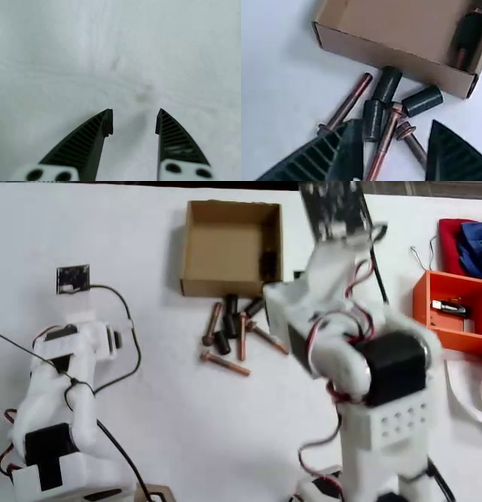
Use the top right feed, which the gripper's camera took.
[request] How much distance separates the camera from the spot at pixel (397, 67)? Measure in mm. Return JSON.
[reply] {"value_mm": 368}
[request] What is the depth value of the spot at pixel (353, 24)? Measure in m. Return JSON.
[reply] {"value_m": 0.406}
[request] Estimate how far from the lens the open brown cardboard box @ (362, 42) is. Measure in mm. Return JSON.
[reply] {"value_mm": 350}
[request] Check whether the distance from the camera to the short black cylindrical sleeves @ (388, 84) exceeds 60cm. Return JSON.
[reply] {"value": false}
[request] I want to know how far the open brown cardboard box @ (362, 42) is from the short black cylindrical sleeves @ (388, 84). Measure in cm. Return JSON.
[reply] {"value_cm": 4.6}
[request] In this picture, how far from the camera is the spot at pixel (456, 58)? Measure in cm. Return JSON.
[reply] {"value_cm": 37.7}
